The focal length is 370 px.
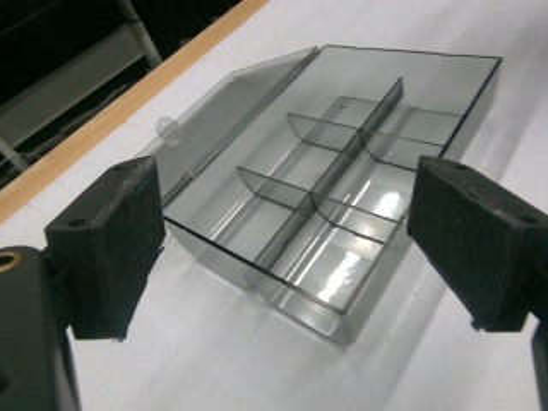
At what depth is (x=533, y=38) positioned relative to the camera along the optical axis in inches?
11.46

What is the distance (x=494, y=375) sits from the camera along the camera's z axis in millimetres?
155

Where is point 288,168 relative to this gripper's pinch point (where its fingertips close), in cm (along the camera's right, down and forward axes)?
(0.7, -2.2, 16.2)

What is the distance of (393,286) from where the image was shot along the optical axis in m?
0.192

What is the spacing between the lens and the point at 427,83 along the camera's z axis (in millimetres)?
254

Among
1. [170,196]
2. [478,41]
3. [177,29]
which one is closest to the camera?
[170,196]

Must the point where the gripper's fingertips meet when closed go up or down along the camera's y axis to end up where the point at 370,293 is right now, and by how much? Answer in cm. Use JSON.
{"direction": "down", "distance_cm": 4.3}

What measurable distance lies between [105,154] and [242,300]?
0.742ft

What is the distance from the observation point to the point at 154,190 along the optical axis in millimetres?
100

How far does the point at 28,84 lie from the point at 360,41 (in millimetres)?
1510

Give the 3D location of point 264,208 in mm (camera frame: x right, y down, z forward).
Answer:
(-6, 2, 249)

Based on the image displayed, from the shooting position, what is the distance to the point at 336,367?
0.174 m

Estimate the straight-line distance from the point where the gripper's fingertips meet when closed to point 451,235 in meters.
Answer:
0.045

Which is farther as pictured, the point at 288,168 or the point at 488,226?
the point at 288,168

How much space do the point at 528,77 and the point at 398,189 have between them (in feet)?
0.446

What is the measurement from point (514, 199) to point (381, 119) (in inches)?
7.27

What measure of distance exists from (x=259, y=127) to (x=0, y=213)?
294 mm

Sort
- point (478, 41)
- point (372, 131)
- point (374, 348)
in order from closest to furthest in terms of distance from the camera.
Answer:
point (374, 348) → point (372, 131) → point (478, 41)

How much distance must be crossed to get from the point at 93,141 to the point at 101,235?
387 millimetres

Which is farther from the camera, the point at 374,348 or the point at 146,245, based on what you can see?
the point at 374,348

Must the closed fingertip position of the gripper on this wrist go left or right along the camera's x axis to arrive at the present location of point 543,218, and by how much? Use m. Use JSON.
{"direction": "right", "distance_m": 0.051}

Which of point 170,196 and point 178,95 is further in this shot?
point 178,95

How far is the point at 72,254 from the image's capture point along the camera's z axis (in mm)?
70

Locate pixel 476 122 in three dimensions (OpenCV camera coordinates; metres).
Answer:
(0.123, -0.050, 0.226)

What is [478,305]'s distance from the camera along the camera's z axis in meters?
0.084

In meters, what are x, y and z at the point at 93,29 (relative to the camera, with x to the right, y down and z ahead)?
(-0.764, -0.742, 1.550)

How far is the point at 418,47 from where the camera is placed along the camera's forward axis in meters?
0.327
